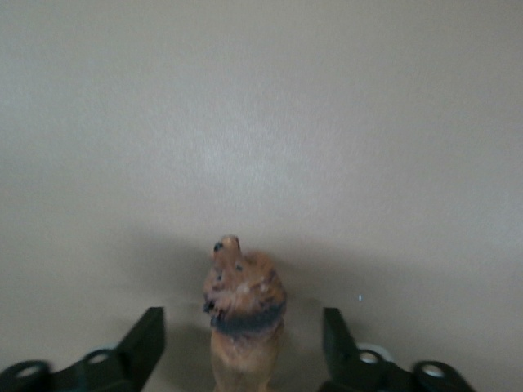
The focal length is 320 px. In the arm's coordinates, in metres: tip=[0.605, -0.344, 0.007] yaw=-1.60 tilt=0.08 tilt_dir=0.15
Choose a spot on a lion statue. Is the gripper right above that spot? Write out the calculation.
Lion statue: at (244, 314)
Spot straight below the gripper: (244, 319)
Offset right in the picture ≈ 0.004 m
Offset up in the picture ≈ 0.019 m
Picture right, in the arm's axes = (cos(yaw), sin(yaw)) = (cos(-1.60), sin(-1.60)) = (-0.029, -1.000)
Picture up, in the arm's axes = (-sin(yaw), cos(yaw)) = (1.000, -0.029)
Move = offset right × picture right + offset up × picture up = 0.004 × (-0.029, -1.000) + 0.019 × (1.000, -0.029) = (0.019, -0.005) m
Target = tip + move = (0.605, -0.344) + (0.019, -0.005) = (0.624, -0.349) m
Length of the move = √(0.019² + (-0.005)²) = 0.01965 m
Lined up (within 0.02 m)? 0.01965 < 0.02, so yes
